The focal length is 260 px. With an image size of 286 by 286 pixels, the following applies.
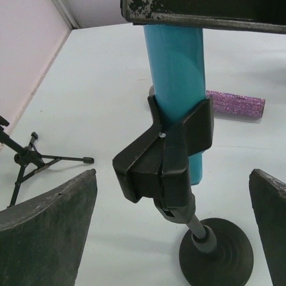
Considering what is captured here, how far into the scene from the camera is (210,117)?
6.29 inches

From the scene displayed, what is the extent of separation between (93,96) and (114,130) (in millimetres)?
136

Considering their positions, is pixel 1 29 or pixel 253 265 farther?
pixel 1 29

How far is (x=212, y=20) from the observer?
0.382 feet

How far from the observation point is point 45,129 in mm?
654

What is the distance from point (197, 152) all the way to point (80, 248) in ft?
0.285

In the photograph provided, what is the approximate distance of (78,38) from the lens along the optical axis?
0.838 meters

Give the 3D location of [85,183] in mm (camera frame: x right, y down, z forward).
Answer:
(-28, 21, 134)

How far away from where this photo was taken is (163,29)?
0.421 feet

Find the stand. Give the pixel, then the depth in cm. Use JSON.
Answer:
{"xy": [162, 163], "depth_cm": 13.2}

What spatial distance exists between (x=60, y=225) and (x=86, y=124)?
525mm

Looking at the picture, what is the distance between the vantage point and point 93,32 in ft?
2.724

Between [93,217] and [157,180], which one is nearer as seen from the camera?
[157,180]

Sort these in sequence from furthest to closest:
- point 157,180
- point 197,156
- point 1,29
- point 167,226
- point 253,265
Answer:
point 1,29
point 167,226
point 253,265
point 197,156
point 157,180

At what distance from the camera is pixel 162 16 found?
11.8 centimetres

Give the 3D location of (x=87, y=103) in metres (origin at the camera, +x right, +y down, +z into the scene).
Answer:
(-0.135, -0.098, 0.655)

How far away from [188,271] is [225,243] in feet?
0.220

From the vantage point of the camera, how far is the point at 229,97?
0.478 meters
